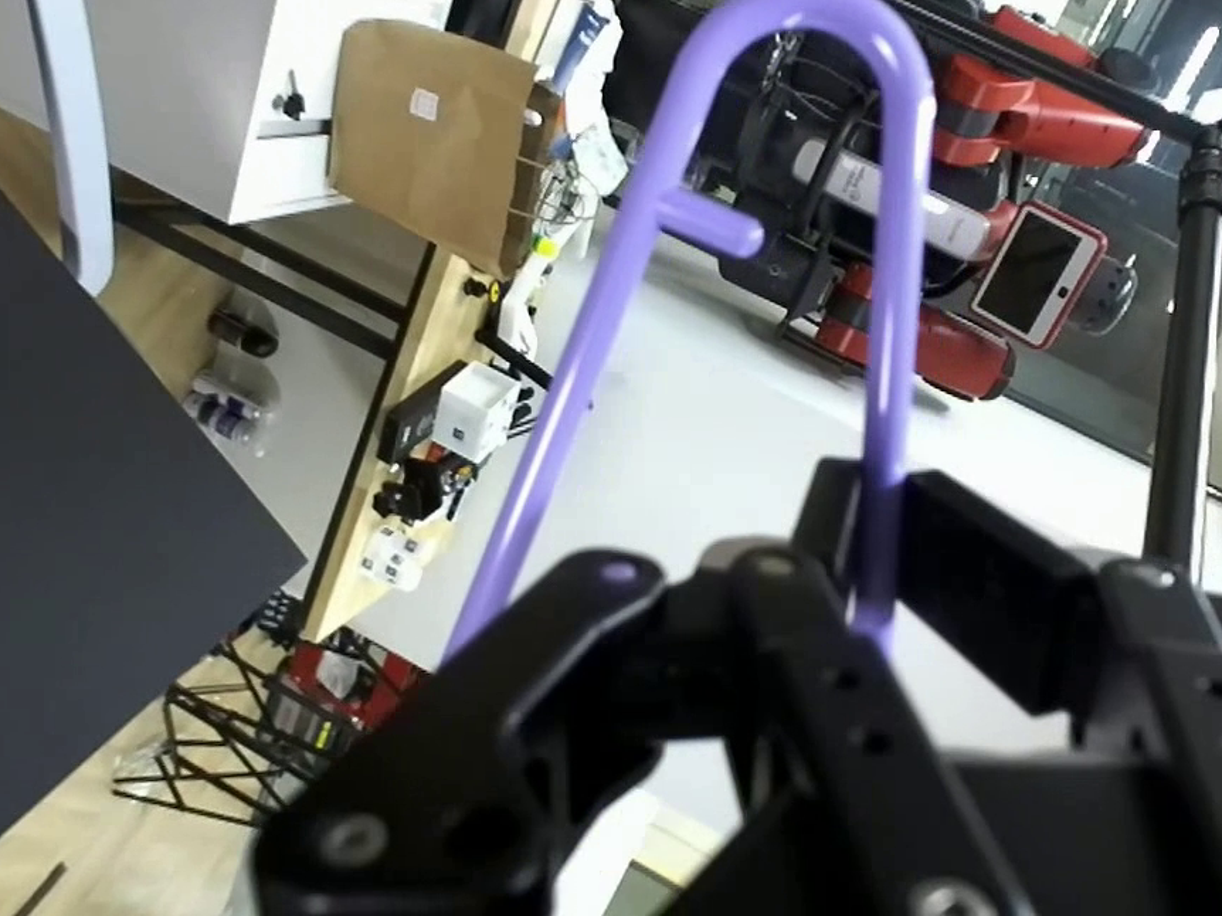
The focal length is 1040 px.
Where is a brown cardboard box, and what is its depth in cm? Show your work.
Position in the image: (435, 138)
Edge pixels: (334, 122), (537, 169)
Size in pixels = sqrt((537 - 334)^2 + (169 - 122)^2) = 208 px
Real size ≈ 28.4 cm
Depth = focal length * real size / size in pixels = 1040 * 28.4 / 208 = 142.0 cm
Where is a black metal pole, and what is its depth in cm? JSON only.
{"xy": [1204, 194], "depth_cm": 64.4}
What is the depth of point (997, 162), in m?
2.231
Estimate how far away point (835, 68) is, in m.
2.176
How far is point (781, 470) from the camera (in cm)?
218.5
